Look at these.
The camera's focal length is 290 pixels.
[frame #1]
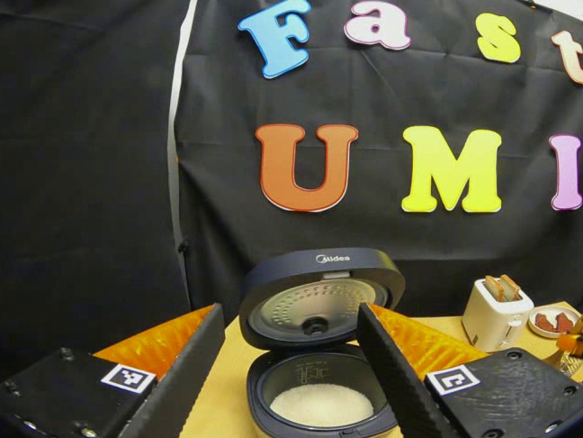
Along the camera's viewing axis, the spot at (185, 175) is 90.1 centimeters out.
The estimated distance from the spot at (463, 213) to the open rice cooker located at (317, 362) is 65.4 centimeters.
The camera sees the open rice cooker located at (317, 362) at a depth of 43.6 centimeters.
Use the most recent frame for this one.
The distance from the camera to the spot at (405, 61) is 73.1 centimeters.
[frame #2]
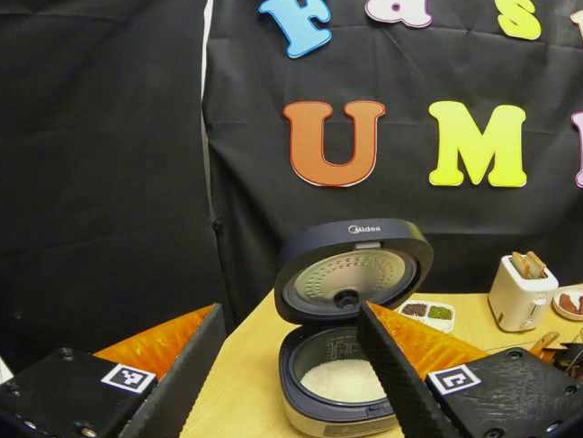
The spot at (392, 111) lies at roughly 76.5 centimeters from the camera.
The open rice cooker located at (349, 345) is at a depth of 47.4 centimeters.
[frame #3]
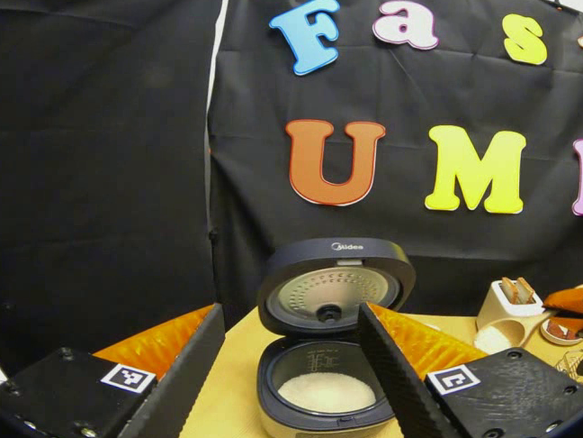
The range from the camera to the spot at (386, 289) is 40.3 centimeters.
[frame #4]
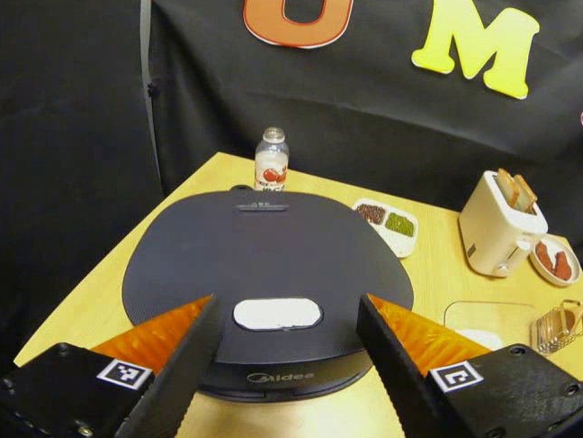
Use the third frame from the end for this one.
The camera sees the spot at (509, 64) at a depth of 58.3 centimeters.
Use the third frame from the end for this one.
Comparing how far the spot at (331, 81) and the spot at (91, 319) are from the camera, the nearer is the spot at (91, 319).
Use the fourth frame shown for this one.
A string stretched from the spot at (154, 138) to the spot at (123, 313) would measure 67.4 centimeters.
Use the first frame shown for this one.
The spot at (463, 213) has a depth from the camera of 77.0 centimeters.
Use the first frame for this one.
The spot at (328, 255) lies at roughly 31.0 centimeters from the camera.
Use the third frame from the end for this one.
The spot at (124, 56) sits 56.3 centimeters from the camera.
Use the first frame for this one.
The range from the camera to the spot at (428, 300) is 81.3 centimeters.
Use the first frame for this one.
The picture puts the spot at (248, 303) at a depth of 31.9 centimeters.
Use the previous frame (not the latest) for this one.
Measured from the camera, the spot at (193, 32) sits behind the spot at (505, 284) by 18.6 centimeters.
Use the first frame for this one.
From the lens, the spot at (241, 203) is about 89.5 centimeters away.
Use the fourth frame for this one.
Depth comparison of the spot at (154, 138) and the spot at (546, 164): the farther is the spot at (154, 138).
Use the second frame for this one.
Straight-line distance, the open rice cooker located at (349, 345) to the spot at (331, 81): 81.7 centimeters.
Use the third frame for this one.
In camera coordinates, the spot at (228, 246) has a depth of 101.3 centimeters.
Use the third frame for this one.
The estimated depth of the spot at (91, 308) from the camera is 62.1 centimeters.
